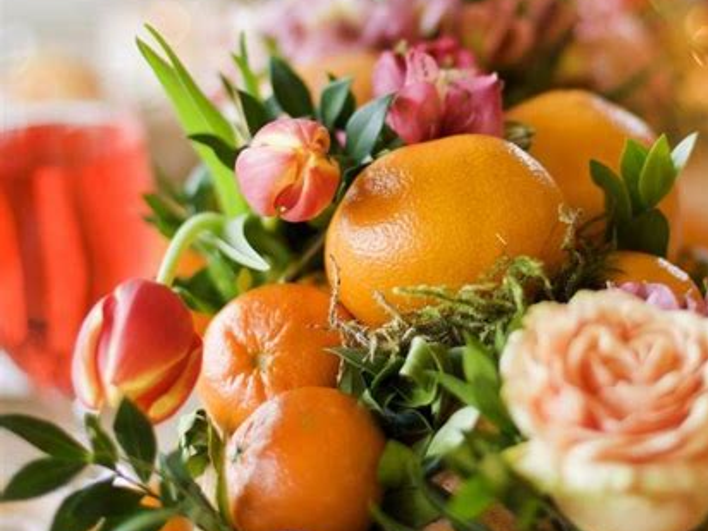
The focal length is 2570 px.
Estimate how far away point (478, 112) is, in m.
0.81
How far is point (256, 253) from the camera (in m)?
0.82
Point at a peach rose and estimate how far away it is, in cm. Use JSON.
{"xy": [634, 413], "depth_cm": 72.0}
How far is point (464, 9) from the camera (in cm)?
92.0
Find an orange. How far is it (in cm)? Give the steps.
Position in the image: (439, 220)
Edges: (325, 262), (552, 179)
Apparent size = √((552 − 325)² + (262 − 179)²) = 242 px
Actual size ≈ 7.4 cm
Depth = focal length × actual size / apparent size = 2570 × 7.4 / 242 = 78.6 cm
